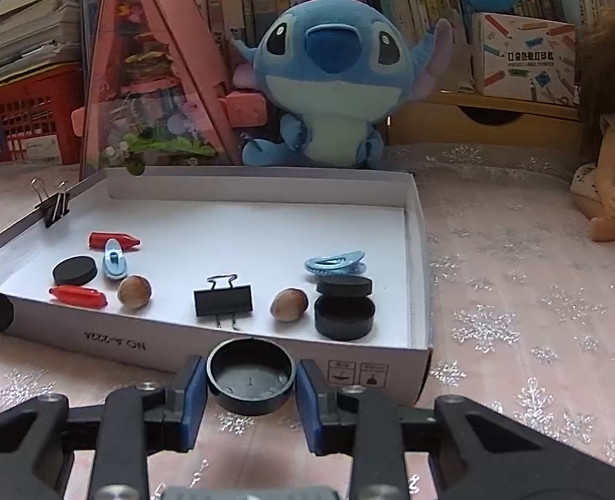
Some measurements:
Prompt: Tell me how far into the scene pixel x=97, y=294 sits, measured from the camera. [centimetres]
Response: Estimated at 26.0 cm.

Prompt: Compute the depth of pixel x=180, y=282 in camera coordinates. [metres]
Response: The camera is 0.292 m from pixel x=180, y=282.

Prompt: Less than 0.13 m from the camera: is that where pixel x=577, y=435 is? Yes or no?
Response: no

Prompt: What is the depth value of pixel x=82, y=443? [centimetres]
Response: Roughly 7.9 cm from the viewpoint.

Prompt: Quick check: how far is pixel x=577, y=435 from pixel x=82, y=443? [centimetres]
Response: roughly 20.7 cm

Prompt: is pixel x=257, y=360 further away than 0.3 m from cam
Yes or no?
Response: no

